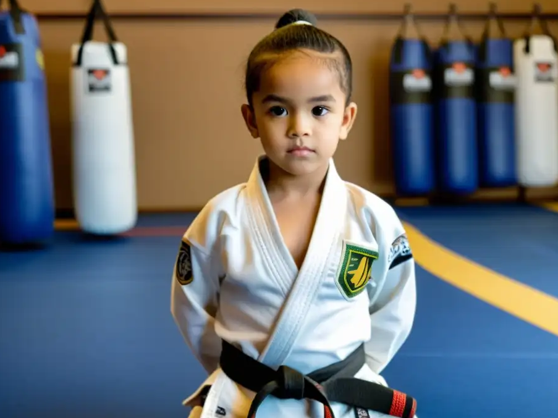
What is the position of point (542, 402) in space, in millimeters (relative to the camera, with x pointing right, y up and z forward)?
(862, -633, 2350)

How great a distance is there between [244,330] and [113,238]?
3.99 m

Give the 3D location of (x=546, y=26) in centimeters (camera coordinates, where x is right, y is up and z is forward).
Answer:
(255, 174, 689)

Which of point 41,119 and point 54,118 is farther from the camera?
point 54,118

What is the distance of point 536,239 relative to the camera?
5.10 meters

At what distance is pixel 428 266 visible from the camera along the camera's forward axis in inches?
173

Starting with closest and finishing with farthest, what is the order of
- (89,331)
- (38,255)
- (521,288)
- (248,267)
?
(248,267), (89,331), (521,288), (38,255)

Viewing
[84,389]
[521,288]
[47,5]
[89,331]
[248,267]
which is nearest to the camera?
[248,267]

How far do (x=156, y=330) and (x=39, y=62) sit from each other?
2.77 metres

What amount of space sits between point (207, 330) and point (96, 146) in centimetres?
377

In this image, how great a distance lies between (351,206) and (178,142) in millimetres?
5187

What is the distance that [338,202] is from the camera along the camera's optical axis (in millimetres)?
1836

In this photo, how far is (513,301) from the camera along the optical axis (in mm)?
3584

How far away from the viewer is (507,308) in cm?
347

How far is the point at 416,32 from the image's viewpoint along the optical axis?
23.0ft

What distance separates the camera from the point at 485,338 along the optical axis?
9.95 ft

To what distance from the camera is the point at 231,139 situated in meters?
6.92

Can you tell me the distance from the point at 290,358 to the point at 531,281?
260cm

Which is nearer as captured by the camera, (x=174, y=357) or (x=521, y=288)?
(x=174, y=357)

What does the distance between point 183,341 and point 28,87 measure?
2.76 m

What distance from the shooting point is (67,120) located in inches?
265

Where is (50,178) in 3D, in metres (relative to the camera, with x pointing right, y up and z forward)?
(-1.65, 0.22, 5.30)
